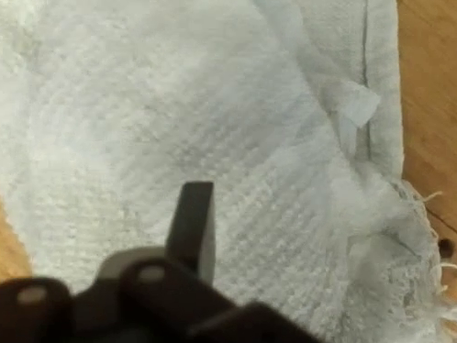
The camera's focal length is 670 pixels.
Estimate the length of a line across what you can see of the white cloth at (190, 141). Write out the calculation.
True size: about 16.3 cm
Endpoints: (0, 197), (398, 82)
Size in the image = sqrt((398 - 0)^2 + (197 - 82)^2) = 414 px
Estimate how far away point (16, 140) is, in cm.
25.4
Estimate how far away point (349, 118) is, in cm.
25.5
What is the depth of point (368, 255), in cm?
24.7
